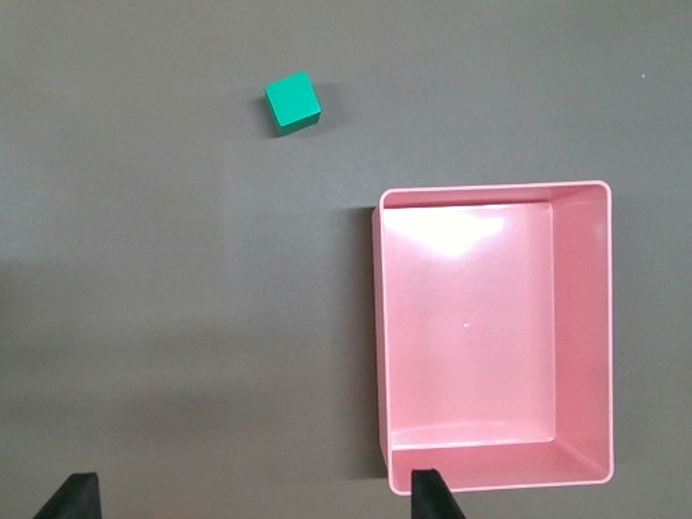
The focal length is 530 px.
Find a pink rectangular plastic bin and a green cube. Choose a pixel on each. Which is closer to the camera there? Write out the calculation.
Pink rectangular plastic bin: pixel (496, 291), depth ~ 64.2 cm
Green cube: pixel (292, 100), depth ~ 58.1 cm
Depths: 58.1 < 64.2
Closer to the camera: green cube
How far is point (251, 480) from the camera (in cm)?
65.2
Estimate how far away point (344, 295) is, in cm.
64.1
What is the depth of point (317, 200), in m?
0.63
